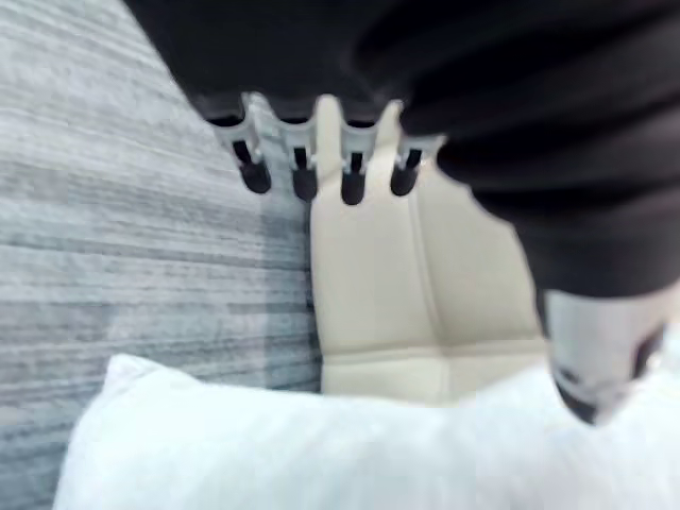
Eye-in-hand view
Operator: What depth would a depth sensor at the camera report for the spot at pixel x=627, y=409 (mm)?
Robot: 126
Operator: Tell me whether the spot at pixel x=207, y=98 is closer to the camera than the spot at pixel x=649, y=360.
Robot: Yes
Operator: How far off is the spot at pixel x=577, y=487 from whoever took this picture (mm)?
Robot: 114
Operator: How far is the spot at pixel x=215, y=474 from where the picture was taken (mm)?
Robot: 134
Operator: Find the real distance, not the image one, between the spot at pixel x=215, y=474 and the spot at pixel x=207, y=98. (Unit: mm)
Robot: 141
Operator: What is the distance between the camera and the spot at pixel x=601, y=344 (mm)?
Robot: 81
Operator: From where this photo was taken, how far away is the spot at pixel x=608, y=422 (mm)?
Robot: 111
